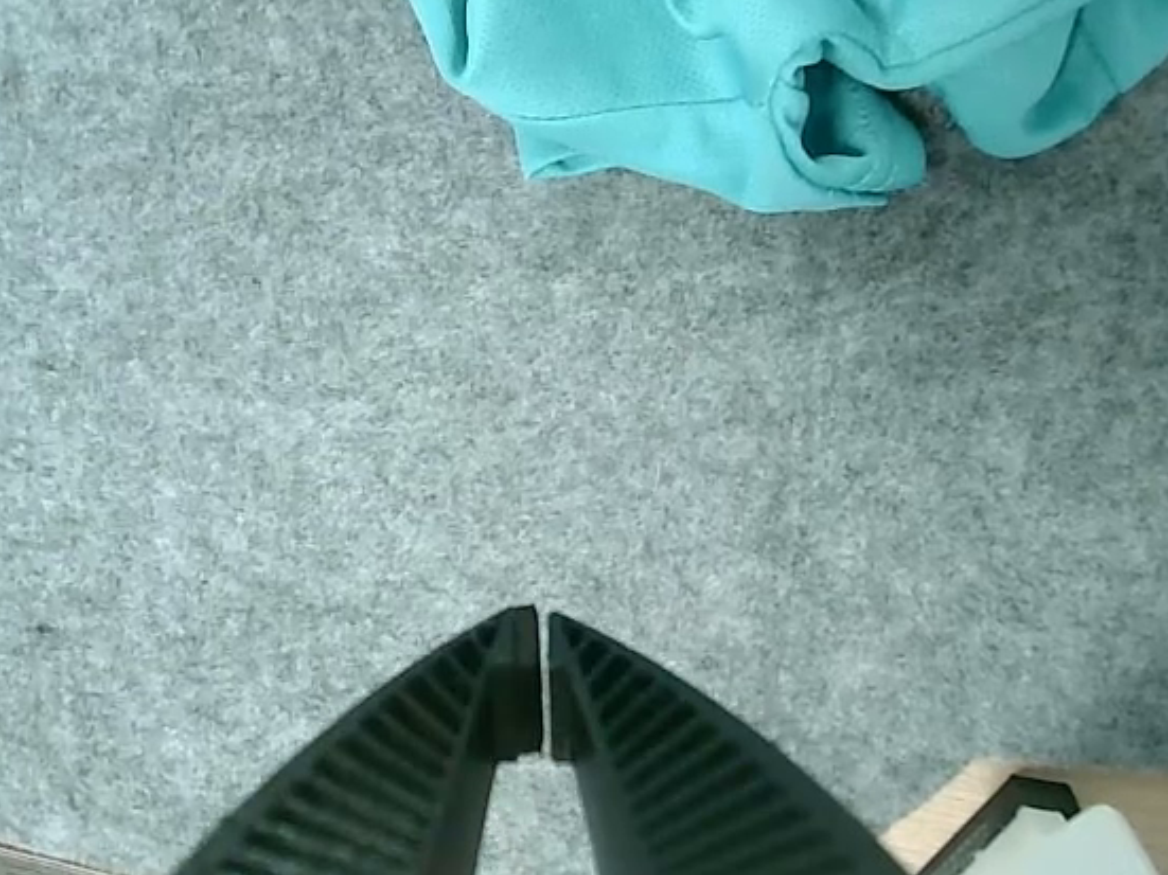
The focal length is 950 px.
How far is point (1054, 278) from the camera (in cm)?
21.3
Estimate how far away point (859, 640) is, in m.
0.235
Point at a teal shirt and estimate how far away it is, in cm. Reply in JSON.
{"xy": [812, 54], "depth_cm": 17.7}
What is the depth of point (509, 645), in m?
0.122
